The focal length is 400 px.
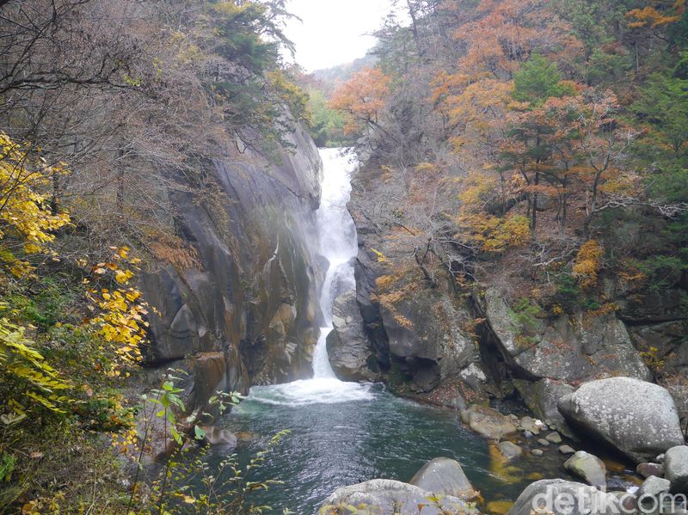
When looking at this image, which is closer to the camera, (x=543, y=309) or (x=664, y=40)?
(x=543, y=309)

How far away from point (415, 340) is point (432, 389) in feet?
5.81

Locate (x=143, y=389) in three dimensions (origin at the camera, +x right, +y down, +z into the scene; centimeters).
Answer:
(-451, 297, 894)

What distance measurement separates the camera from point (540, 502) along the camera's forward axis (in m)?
6.19

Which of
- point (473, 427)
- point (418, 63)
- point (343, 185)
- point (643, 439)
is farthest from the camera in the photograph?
point (343, 185)

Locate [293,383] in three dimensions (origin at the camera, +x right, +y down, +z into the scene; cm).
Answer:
(-198, 497, 1566)

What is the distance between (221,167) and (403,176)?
8.11m

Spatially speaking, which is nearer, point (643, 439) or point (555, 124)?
point (643, 439)

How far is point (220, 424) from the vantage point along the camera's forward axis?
11258 mm

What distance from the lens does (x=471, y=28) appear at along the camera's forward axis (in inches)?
780

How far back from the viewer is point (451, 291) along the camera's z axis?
15.1 m

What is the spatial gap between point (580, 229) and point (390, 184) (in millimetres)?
8121

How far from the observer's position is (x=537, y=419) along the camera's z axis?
449 inches

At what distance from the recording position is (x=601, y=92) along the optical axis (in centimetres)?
1290

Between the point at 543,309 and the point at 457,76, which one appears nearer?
the point at 543,309

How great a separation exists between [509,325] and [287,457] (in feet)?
26.4

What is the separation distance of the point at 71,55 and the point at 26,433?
4.68 m

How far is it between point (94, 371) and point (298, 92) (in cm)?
1611

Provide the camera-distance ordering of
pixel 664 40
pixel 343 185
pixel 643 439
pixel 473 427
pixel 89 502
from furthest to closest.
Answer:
pixel 343 185, pixel 664 40, pixel 473 427, pixel 643 439, pixel 89 502

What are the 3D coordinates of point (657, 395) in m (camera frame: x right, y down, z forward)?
(7.29, 3.22, 9.27)

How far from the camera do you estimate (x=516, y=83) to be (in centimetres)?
1345

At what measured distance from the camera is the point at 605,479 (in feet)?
27.4

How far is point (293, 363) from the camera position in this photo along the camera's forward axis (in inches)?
644
